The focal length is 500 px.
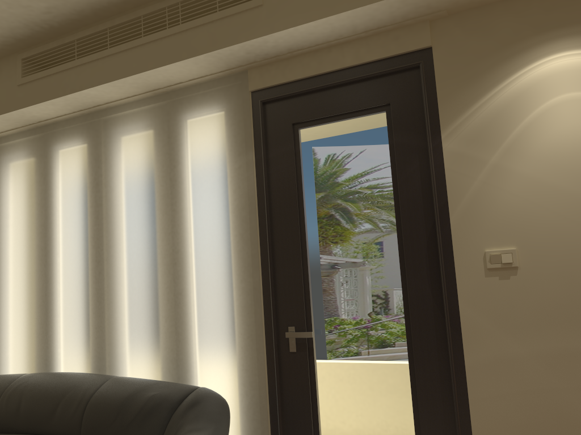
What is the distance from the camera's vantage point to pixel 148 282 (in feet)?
10.00

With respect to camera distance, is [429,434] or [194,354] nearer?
[429,434]

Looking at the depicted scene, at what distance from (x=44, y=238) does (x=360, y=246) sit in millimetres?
2249

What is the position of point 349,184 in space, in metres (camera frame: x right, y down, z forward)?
(0.31, -0.17, 2.62)

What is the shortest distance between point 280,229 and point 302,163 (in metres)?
0.38

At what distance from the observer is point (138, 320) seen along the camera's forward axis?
3.06 meters

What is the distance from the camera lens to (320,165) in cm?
270

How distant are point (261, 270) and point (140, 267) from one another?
2.74 feet

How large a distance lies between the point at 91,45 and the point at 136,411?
212 cm

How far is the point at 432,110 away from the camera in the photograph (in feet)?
7.90

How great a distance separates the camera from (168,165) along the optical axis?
10.0 feet

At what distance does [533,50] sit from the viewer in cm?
224

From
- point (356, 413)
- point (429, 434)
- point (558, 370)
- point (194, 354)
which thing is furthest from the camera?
point (194, 354)

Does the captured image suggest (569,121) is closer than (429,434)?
Yes

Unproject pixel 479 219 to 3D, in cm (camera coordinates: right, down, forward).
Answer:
(86, 1, 228)

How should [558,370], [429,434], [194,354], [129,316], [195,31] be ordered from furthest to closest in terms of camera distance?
1. [129,316]
2. [194,354]
3. [195,31]
4. [429,434]
5. [558,370]

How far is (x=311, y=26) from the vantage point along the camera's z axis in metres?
2.43

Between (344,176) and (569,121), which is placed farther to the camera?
(344,176)

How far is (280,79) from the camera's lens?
277cm

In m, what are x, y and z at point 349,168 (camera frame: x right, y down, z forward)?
(0.31, -0.26, 2.63)

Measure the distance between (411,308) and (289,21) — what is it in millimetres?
1502

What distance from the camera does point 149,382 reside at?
8.82 ft

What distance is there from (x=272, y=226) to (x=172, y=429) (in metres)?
1.13
